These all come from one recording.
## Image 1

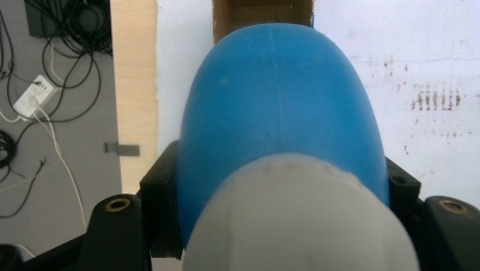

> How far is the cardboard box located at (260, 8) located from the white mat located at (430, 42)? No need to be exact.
267 mm
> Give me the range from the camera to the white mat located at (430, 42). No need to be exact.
396 mm
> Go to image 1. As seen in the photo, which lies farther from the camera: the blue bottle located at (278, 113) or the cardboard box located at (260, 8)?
the cardboard box
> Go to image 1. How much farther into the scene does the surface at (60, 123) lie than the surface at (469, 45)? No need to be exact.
808 mm
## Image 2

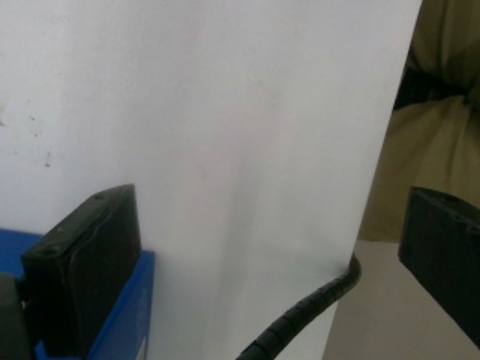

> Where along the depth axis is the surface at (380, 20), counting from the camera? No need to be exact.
204 mm
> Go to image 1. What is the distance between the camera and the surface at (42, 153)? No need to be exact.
1232 mm
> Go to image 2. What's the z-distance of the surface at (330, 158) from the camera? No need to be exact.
221 mm
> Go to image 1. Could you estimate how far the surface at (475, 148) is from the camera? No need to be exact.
408 mm
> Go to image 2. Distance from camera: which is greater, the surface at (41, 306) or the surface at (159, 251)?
the surface at (159, 251)
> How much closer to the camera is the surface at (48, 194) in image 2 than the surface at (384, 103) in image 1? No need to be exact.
187 mm
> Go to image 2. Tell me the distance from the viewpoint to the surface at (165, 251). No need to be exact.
235 mm
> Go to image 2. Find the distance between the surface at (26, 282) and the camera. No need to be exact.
63 mm
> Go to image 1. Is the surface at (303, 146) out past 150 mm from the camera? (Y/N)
N
